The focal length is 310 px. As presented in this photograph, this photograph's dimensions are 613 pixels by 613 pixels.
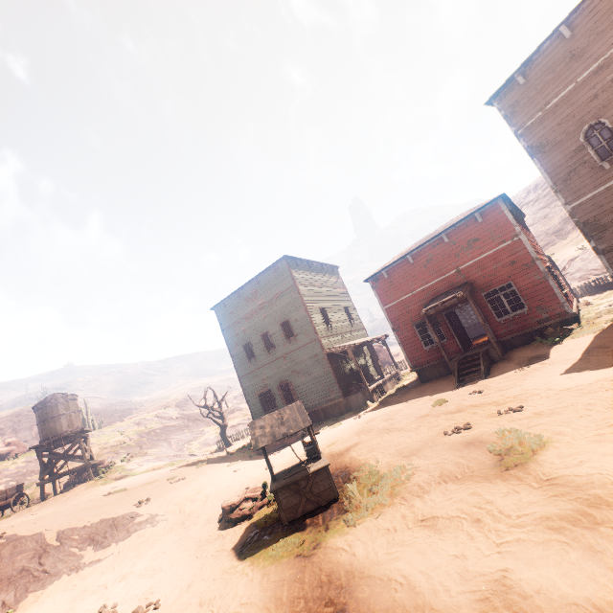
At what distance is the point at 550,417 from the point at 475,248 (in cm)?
1078

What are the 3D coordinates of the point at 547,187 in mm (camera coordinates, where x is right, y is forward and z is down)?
(43006, 54719, -21289)

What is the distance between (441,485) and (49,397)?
2690cm

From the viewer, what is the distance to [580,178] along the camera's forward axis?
12.3 m

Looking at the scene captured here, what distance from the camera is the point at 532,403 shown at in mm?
7844

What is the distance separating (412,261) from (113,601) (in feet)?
57.3

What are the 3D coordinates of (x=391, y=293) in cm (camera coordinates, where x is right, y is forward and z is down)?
(516, 1864, -79)

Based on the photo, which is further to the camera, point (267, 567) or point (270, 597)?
point (267, 567)

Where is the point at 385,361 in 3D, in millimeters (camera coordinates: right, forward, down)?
(12415, 48156, 8653)

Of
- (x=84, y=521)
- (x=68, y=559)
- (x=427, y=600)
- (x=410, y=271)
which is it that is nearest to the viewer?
(x=427, y=600)

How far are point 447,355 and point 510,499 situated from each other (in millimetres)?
11387

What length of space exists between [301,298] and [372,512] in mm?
15489

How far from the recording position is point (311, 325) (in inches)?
795

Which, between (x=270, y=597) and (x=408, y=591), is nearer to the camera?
(x=408, y=591)

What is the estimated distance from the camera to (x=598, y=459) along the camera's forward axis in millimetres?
4512

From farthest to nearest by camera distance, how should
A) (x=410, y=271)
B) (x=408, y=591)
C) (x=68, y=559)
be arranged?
1. (x=410, y=271)
2. (x=68, y=559)
3. (x=408, y=591)

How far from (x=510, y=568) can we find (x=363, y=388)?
16413 millimetres

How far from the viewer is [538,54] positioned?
489 inches

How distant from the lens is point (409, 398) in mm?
15008

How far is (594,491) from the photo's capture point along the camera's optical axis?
393cm

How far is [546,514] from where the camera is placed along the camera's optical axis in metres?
3.92

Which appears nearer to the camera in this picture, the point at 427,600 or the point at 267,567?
the point at 427,600

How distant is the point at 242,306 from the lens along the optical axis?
23.5 meters
